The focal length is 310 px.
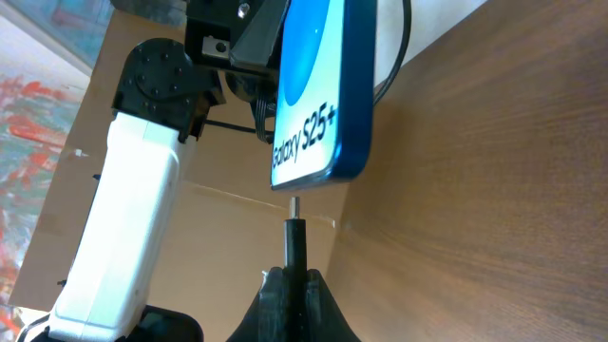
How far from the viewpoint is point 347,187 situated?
90.5 cm

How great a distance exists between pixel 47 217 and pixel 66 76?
1718 millimetres

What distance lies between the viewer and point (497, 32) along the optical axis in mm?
444

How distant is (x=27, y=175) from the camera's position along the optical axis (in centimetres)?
212.5

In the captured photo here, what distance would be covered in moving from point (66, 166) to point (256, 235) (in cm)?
53.8

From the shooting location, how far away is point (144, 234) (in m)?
0.256

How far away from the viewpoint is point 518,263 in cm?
31.4

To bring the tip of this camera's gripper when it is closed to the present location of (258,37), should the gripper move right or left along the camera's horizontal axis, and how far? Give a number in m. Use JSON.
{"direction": "left", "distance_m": 0.021}

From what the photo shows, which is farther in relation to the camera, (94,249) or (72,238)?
(72,238)

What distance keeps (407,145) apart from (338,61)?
595 mm

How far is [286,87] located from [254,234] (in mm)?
773

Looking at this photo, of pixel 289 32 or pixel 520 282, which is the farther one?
pixel 520 282

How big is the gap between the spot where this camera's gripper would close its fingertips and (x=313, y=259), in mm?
811

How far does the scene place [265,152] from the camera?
868mm

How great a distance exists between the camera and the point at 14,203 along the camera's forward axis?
6.911 feet

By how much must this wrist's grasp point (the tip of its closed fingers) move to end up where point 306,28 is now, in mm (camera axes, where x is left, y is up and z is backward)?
(-2, 79, -1)

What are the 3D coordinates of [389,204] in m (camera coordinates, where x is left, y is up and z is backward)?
(-0.178, -0.071, -0.628)

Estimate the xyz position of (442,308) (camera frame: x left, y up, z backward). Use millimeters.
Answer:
(-185, -181, -401)

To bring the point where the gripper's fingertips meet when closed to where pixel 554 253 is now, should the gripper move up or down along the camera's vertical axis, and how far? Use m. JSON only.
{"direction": "down", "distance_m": 0.042}

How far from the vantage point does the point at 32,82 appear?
2.152 metres

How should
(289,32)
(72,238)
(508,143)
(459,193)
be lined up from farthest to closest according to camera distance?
(72,238), (459,193), (508,143), (289,32)

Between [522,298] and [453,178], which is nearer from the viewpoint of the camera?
[522,298]

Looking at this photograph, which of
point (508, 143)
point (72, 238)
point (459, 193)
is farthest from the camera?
point (72, 238)

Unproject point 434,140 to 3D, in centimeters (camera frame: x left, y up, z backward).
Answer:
(-22.9, 5.1, -52.9)

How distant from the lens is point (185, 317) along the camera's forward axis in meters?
0.330

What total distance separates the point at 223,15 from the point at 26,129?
2730 mm

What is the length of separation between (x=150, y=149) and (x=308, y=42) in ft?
0.678
